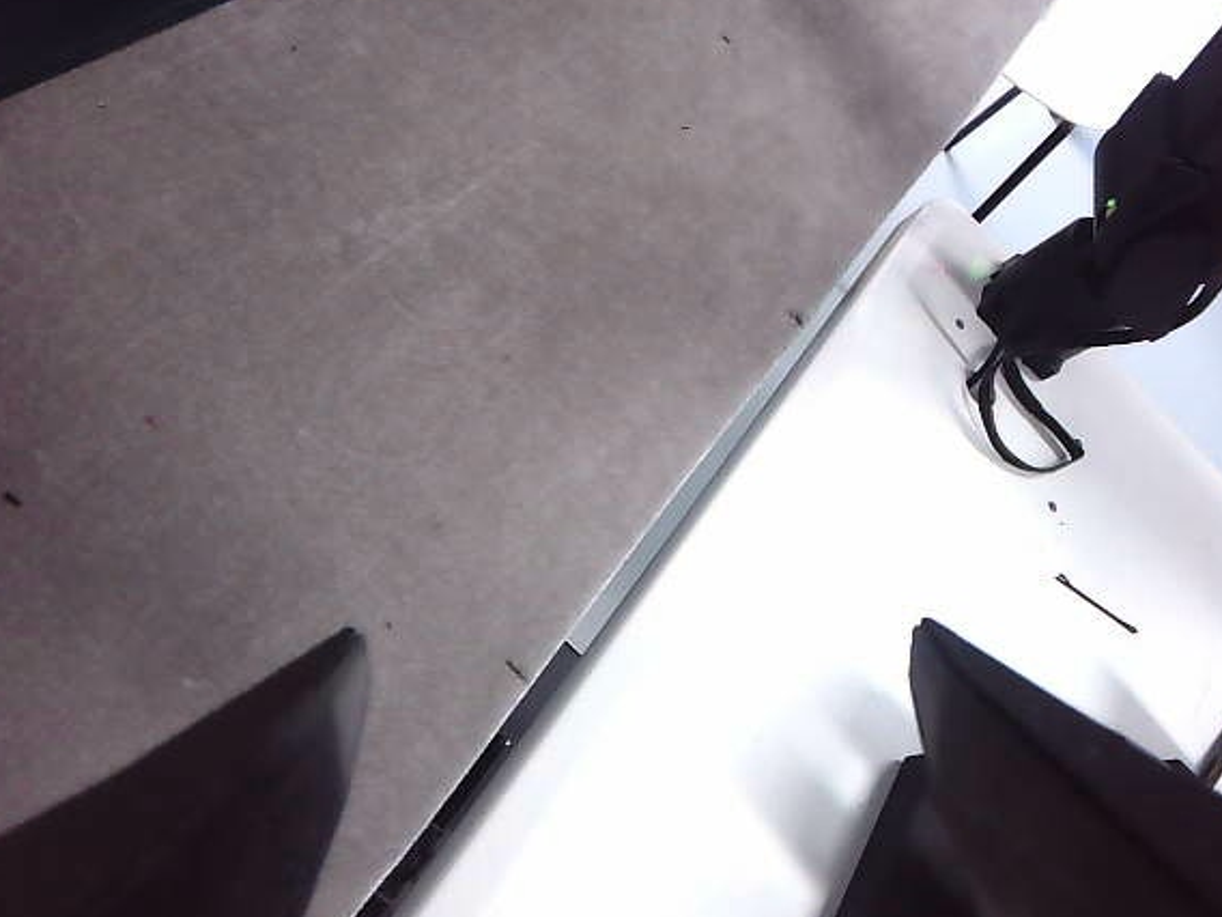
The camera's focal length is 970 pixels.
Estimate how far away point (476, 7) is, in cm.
42.9
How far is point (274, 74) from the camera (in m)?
0.367
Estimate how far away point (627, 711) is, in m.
0.338
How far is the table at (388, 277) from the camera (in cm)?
34.4
